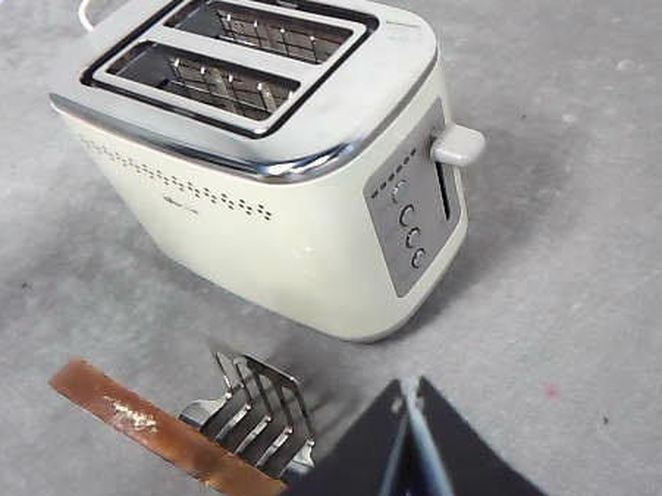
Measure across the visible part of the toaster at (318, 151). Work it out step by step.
Real size ≈ 28.2 cm
Endpoints: (74, 47), (465, 214)
Size in the image = sqrt((465 - 74)^2 + (214 - 47)^2) = 425 px
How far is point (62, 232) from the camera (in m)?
0.60
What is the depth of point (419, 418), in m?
0.11
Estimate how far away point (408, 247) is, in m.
0.41
